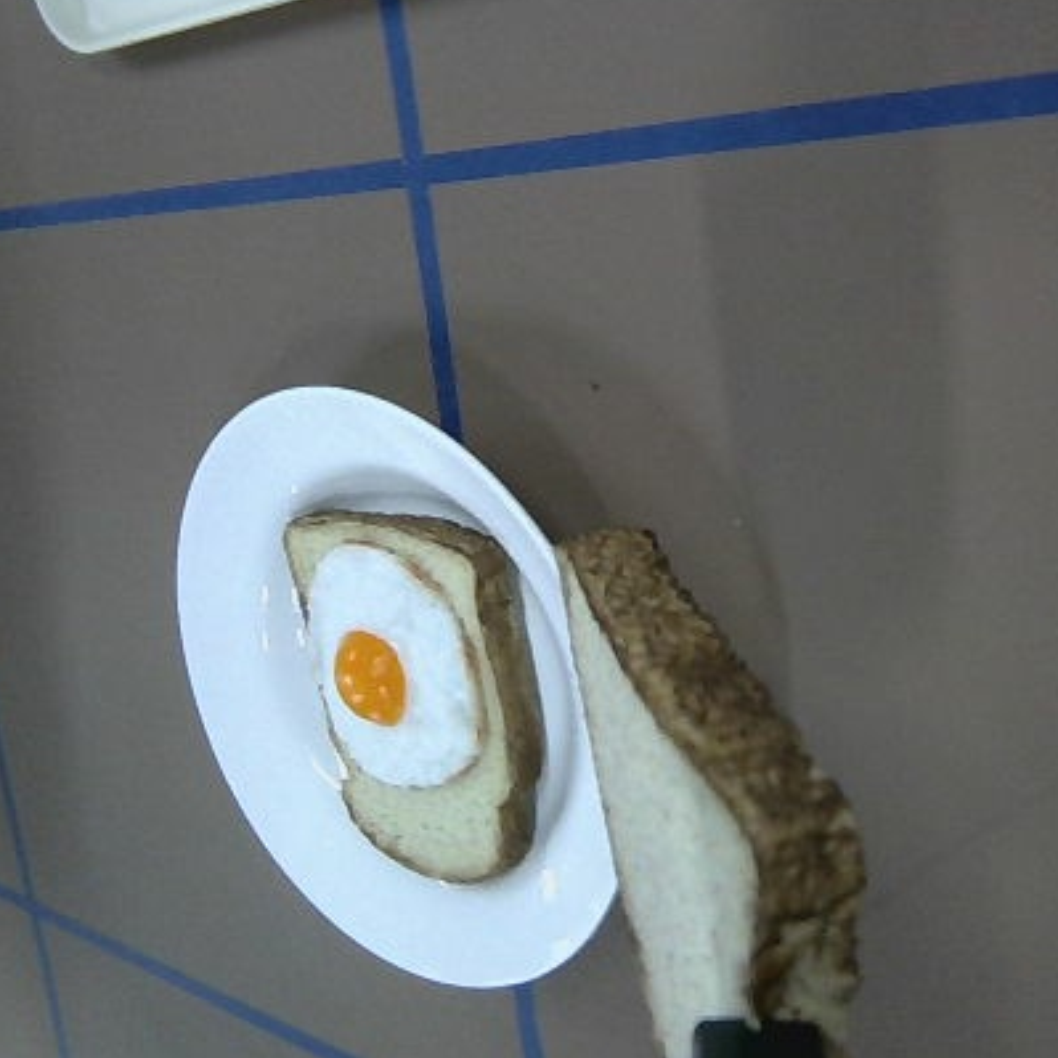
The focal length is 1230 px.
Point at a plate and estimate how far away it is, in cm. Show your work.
Location: (300, 452)
Opposite edges: (329, 388), (439, 979)
Size in the image = √((439 − 329)² + (979 − 388)²) = 601 px
Real size ≈ 22.5 cm
Depth = focal length × real size / size in the image = 1230 × 22.5 / 601 = 46.0 cm
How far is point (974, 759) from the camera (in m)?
0.344
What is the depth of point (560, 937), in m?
0.416
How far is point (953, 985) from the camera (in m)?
0.364
